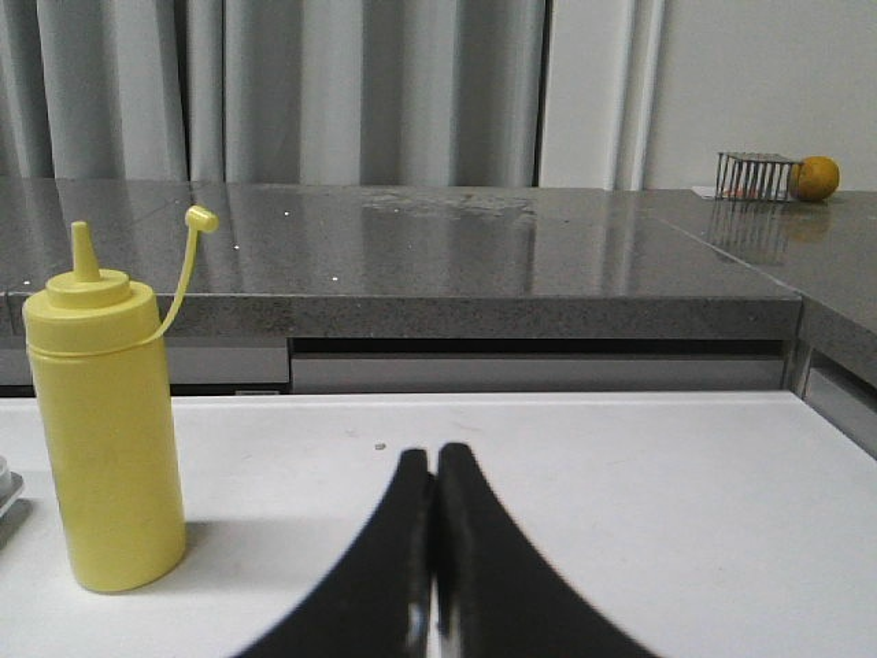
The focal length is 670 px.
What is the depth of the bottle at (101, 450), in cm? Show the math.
Real span ~ 17.7 cm
Endpoints: (88, 590), (119, 272)
Apparent span = sqrt((119 - 88)**2 + (590 - 272)**2) = 320 px
Distance from the camera = focal length * real span / apparent span = 670 * 17.7 / 320 = 37.1 cm
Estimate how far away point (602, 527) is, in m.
0.438
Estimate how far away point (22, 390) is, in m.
0.599
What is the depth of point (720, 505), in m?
0.465
